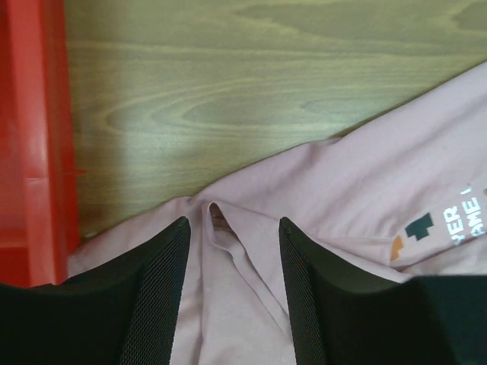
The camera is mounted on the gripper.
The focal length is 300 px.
> If a printed copy of the photo were rotated by 180 degrees twice, where would the red bin located at (x=39, y=235) be, right or left?
left
> If the camera pans left, does the red bin located at (x=39, y=235) leave the frame earlier or later than whatever is at the centre right now?
later
